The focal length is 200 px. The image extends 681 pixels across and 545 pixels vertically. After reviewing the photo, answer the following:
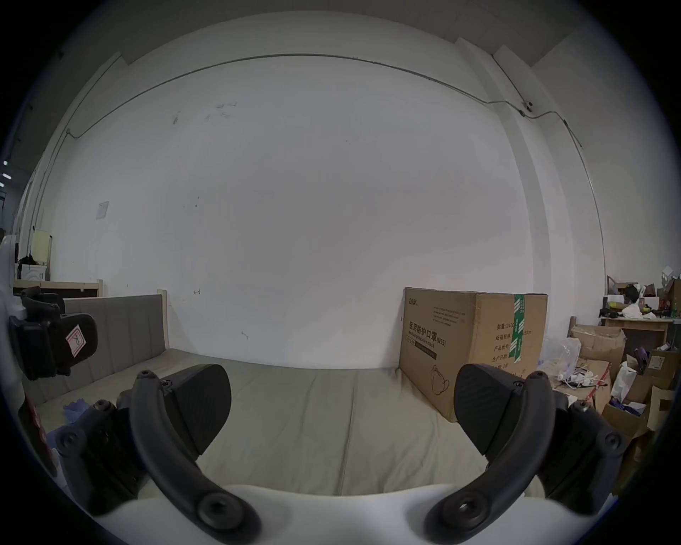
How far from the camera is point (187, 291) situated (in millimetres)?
1016

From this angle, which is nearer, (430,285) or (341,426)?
(341,426)

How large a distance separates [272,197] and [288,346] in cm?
87.3

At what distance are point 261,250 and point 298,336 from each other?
532 mm

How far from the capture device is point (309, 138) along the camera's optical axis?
1.139 meters

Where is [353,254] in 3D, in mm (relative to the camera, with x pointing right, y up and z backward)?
(74, 102, -1141)

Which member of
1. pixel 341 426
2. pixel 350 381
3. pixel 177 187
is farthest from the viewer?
pixel 177 187

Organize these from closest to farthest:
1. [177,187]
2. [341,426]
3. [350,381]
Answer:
[341,426], [350,381], [177,187]

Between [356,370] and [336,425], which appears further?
[356,370]

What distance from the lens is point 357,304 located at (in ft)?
3.711

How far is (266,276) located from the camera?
1.080m

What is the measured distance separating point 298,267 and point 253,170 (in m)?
0.688

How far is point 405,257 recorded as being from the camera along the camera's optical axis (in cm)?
117.3

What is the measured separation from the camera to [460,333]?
0.620 m

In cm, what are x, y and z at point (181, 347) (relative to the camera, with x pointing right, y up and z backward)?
(-104.0, -48.5, -98.8)

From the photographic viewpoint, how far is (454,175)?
1.228m

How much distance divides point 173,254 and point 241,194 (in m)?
0.598

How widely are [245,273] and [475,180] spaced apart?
176.0 centimetres

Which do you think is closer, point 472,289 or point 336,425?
point 336,425

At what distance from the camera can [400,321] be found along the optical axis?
1.156 meters

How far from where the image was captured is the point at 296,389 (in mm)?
799

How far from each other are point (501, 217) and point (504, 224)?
0.062m

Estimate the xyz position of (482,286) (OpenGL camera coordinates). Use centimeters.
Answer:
(102.3, -10.1, -122.1)
